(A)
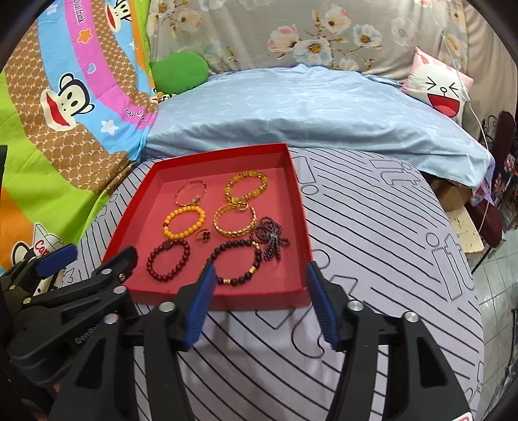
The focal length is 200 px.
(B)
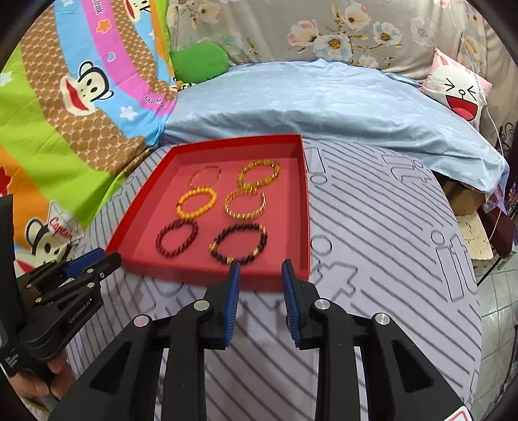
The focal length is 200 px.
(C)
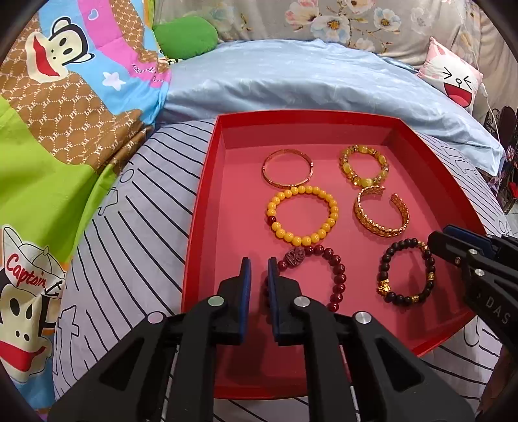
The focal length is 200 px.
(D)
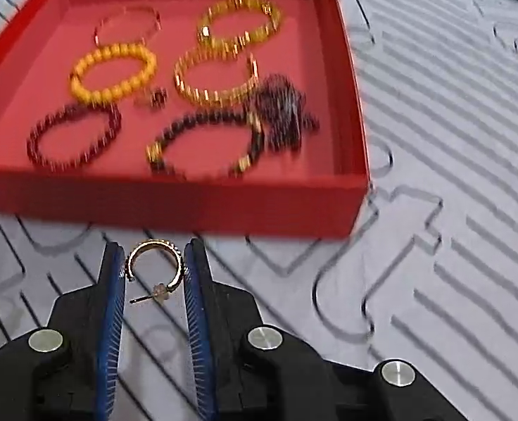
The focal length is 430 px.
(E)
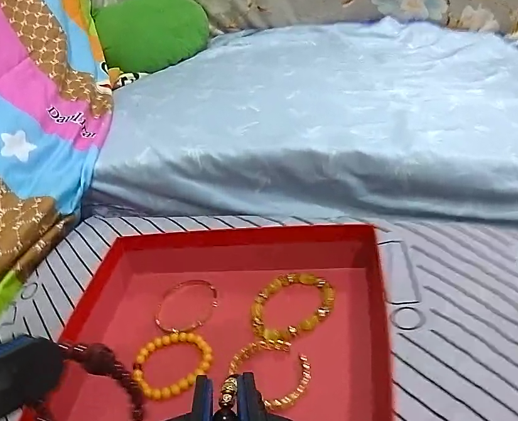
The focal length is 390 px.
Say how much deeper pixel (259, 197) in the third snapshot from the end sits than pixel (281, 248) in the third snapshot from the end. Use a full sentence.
The front-to-back separation from pixel (281, 248) in the third snapshot from the end back to pixel (259, 197) in the third snapshot from the end is 3.3 cm.
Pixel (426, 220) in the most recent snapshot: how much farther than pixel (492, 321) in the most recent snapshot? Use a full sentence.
Pixel (426, 220) in the most recent snapshot sits deeper in the scene than pixel (492, 321) in the most recent snapshot, by 19.0 cm.
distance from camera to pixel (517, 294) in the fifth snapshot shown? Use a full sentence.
The z-distance from the camera to pixel (517, 294) in the fifth snapshot shown is 28.2 cm.
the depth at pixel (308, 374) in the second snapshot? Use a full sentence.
The distance from the camera to pixel (308, 374) in the second snapshot comes out to 13.6 cm.
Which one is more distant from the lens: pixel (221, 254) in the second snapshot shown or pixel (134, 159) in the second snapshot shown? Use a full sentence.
Of pixel (221, 254) in the second snapshot shown and pixel (134, 159) in the second snapshot shown, the more distant from the viewpoint is pixel (134, 159) in the second snapshot shown.
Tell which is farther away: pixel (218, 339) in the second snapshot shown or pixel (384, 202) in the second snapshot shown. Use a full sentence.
Of pixel (218, 339) in the second snapshot shown and pixel (384, 202) in the second snapshot shown, the one farther from the camera is pixel (384, 202) in the second snapshot shown.
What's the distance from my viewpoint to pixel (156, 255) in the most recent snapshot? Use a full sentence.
From the lens, pixel (156, 255) in the most recent snapshot is about 36.1 cm away.
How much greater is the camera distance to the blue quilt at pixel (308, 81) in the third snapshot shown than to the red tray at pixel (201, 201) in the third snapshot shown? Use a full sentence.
The front-to-back separation from the red tray at pixel (201, 201) in the third snapshot shown back to the blue quilt at pixel (308, 81) in the third snapshot shown is 19.0 cm.
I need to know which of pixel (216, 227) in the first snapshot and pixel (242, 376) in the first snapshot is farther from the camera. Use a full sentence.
Depth comparison of pixel (216, 227) in the first snapshot and pixel (242, 376) in the first snapshot: the farther is pixel (216, 227) in the first snapshot.
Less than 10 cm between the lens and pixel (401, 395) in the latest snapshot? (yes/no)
no
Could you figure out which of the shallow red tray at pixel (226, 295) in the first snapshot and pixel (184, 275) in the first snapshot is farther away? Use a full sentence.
Of the shallow red tray at pixel (226, 295) in the first snapshot and pixel (184, 275) in the first snapshot, the one with the larger depth is pixel (184, 275) in the first snapshot.
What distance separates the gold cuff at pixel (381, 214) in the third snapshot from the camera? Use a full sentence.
From the lens, the gold cuff at pixel (381, 214) in the third snapshot is about 16.6 cm away.
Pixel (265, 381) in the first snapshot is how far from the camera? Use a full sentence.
Measured from the camera, pixel (265, 381) in the first snapshot is 13.7 cm away.
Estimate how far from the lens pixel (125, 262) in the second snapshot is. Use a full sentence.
The depth of pixel (125, 262) in the second snapshot is 19.1 cm.
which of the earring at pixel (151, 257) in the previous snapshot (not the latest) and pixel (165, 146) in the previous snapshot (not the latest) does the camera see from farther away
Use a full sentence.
Comparing the earring at pixel (151, 257) in the previous snapshot (not the latest) with pixel (165, 146) in the previous snapshot (not the latest), the object at greater depth is pixel (165, 146) in the previous snapshot (not the latest).
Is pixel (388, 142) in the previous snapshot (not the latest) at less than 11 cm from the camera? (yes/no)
no
